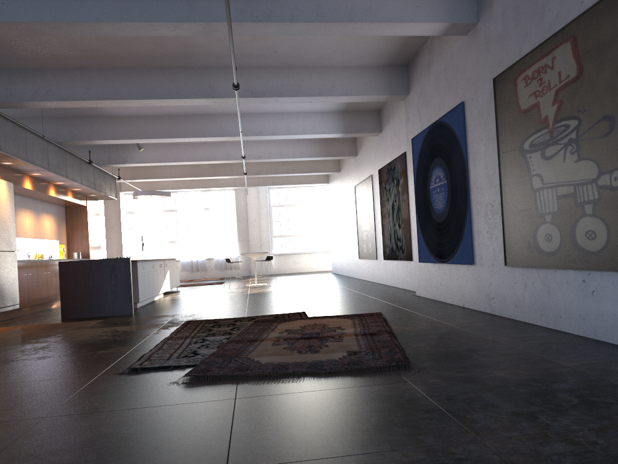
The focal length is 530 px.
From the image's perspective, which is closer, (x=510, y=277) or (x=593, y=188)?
(x=593, y=188)

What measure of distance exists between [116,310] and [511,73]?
7084mm

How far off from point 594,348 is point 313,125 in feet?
29.0

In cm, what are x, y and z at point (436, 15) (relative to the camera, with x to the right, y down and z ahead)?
(123, -268, 628)

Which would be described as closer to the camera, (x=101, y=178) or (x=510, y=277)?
(x=510, y=277)

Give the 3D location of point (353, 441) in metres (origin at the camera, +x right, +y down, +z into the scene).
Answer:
(0.10, 0.90, 2.43)

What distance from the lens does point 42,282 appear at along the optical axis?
10.9 meters

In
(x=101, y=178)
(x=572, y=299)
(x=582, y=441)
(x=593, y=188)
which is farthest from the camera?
(x=101, y=178)

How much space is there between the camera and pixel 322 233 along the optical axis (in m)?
23.6

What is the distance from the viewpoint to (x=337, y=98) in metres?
9.18

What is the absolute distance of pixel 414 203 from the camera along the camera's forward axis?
921cm

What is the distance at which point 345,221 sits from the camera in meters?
17.4

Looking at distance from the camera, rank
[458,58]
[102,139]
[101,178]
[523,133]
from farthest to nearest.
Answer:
[101,178] > [102,139] > [458,58] > [523,133]

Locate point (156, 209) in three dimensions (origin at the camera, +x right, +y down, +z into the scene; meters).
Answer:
(-7.34, -1.44, 22.38)

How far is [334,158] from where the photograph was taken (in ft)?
49.7

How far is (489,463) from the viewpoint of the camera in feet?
6.91

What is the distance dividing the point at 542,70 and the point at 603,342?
253 cm

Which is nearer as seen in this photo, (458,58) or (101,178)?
(458,58)

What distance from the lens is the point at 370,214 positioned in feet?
45.0

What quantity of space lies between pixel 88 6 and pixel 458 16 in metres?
4.16

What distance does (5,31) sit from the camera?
5.82 m

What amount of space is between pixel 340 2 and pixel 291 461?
5340mm

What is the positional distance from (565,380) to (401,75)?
7.03 metres
